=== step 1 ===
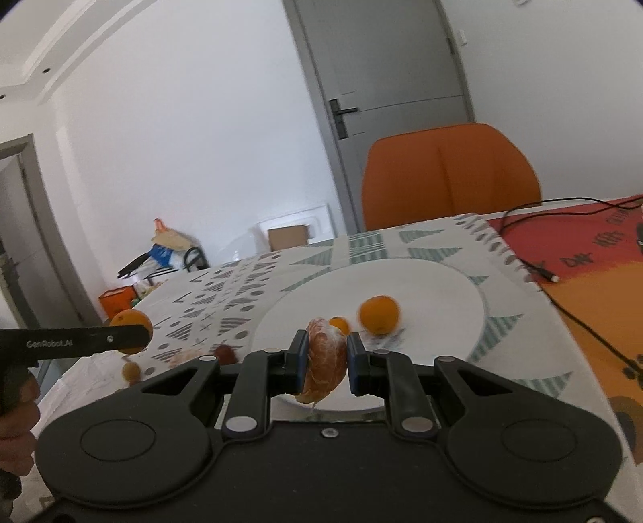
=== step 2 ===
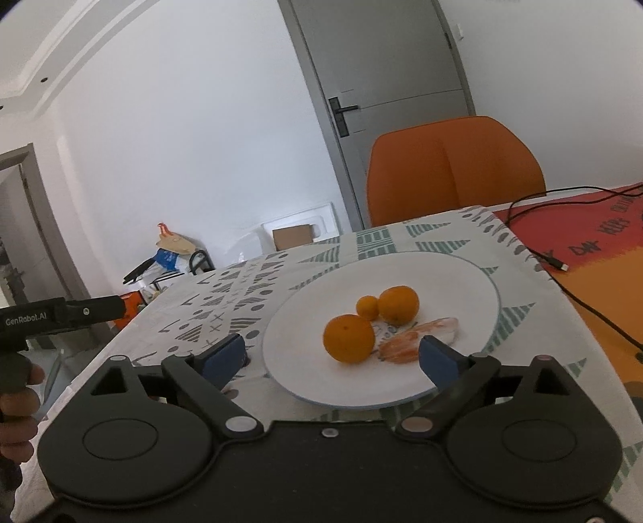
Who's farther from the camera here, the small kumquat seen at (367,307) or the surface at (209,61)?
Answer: The surface at (209,61)
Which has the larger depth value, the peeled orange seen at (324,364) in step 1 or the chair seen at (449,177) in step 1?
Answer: The chair
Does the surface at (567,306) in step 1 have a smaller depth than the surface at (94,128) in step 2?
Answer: Yes
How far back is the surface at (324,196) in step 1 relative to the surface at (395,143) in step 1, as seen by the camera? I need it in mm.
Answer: Roughly 1011 millimeters
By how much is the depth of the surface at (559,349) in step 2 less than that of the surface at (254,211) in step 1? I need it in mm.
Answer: 1656 millimeters
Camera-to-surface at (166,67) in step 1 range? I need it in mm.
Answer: Roughly 1453 millimeters
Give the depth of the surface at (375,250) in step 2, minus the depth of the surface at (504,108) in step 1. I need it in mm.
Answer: -616 millimeters
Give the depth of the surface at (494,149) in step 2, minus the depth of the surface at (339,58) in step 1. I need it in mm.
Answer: -725 millimeters
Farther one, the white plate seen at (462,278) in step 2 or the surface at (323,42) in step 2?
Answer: The surface at (323,42) in step 2
